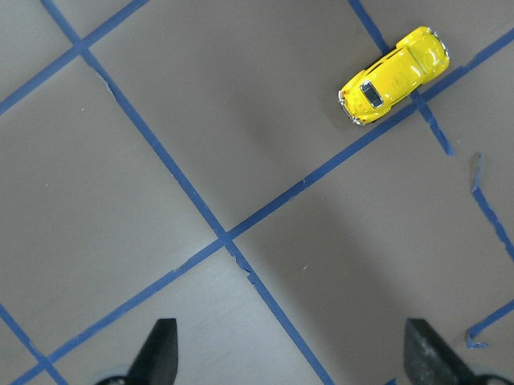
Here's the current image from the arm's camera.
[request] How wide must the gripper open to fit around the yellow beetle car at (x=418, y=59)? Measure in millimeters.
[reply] I'd say 46 mm.
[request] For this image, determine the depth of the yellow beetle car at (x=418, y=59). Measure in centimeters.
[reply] Looks like 36.6 cm.
